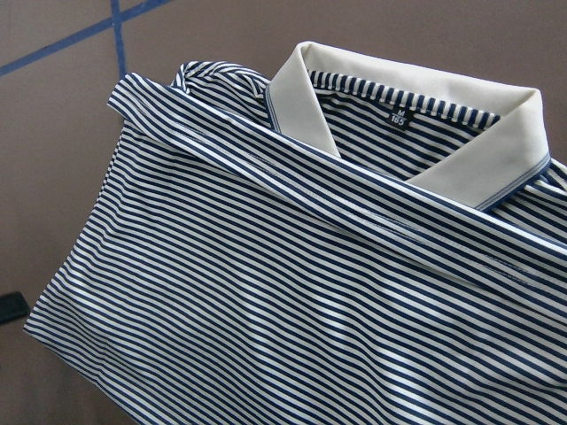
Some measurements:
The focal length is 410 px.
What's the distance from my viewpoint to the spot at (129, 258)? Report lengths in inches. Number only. 13.5
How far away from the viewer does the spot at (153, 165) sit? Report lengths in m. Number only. 0.331
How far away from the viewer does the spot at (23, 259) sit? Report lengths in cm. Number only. 41.5
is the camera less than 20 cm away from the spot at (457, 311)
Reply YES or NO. NO
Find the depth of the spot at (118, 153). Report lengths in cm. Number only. 34.8
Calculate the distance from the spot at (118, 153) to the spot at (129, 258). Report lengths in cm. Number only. 8.9
